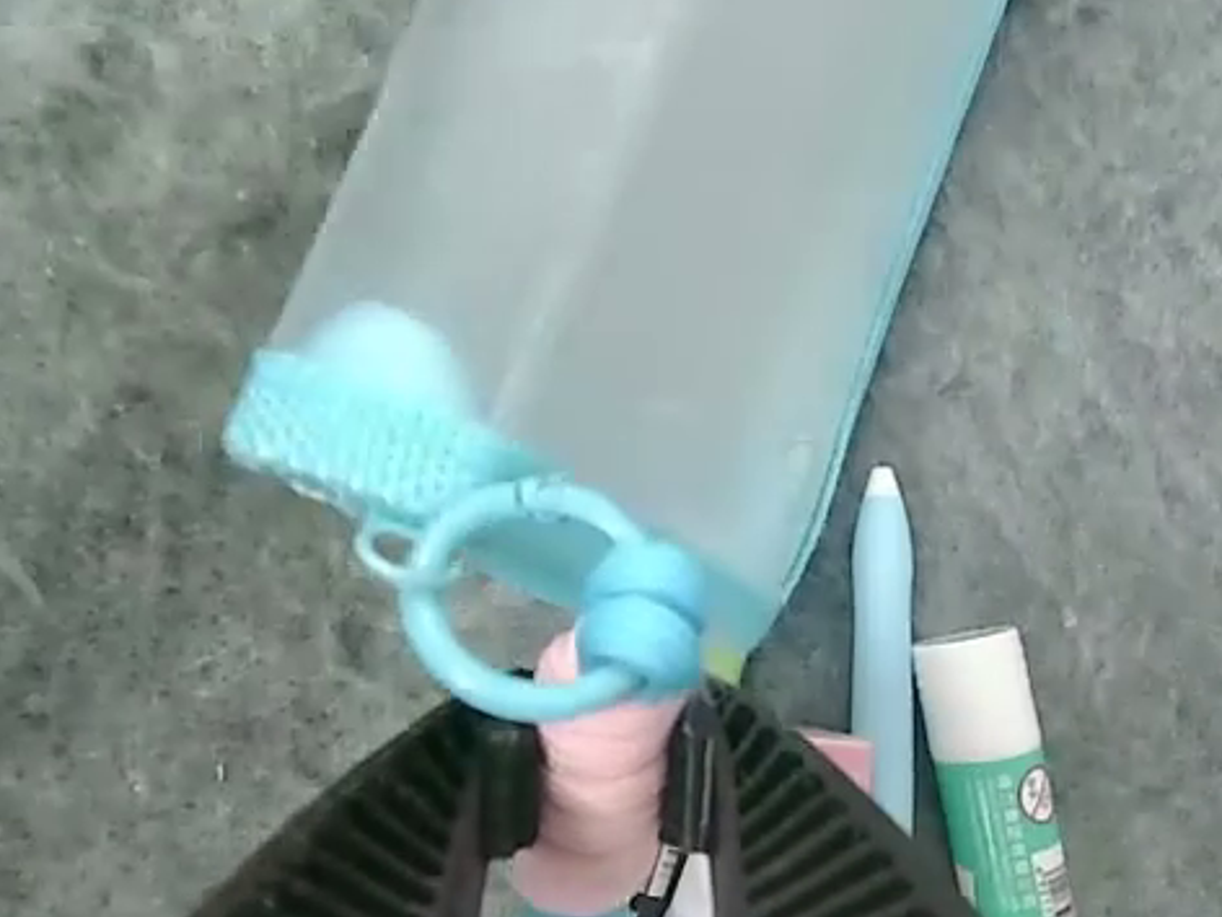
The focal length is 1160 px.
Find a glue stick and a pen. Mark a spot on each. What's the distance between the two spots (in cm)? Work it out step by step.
Glue stick: at (1000, 809), depth ≈ 20.7 cm
Pen: at (878, 654), depth ≈ 21.5 cm
Gap across the image ≈ 3.3 cm
Depth gap = 21.5 - 20.7 = 0.8 cm
Distance = sqrt(gap across the image^2 + depth gap^2) = sqrt(3.3^2 + 0.8^2) = 3.4 cm
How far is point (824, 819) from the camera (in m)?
0.106
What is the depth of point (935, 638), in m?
0.224
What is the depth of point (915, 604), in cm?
22.5
